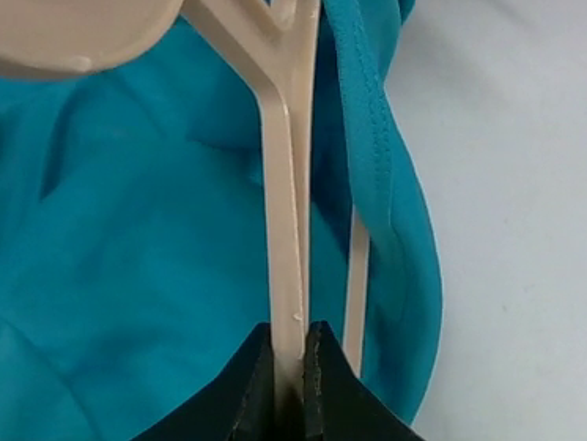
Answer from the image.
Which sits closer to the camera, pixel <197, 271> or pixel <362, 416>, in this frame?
pixel <362, 416>
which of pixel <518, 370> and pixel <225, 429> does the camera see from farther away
pixel <518, 370>
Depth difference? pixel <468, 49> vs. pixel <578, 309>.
0.114 meters
